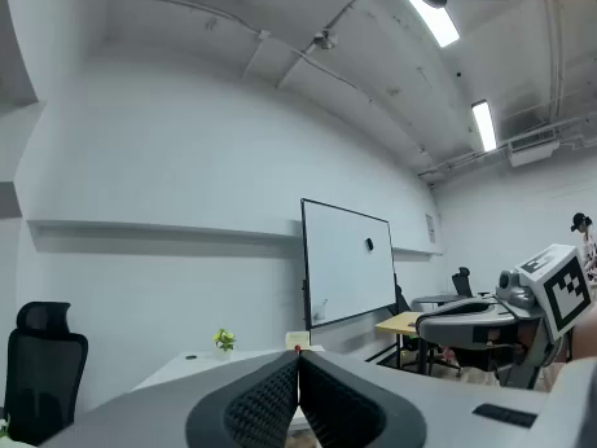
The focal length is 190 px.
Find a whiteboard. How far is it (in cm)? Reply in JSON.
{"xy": [346, 263], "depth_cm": 153.2}
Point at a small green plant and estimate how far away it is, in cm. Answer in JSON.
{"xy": [224, 341], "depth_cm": 87.7}
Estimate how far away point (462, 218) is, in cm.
338.4
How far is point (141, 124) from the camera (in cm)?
94.3
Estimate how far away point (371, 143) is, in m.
2.562
